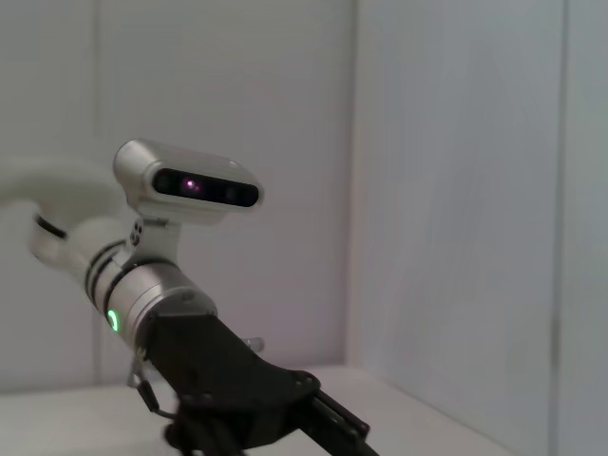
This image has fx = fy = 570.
From the viewpoint of this shot, is the point at (242, 243) under 100 cm away?
Yes
depth from camera for the point at (466, 262)
Relative to the camera, the point at (466, 262) sits at a depth of 68.4 cm.
The point at (457, 274) closer than the point at (343, 238)?
Yes
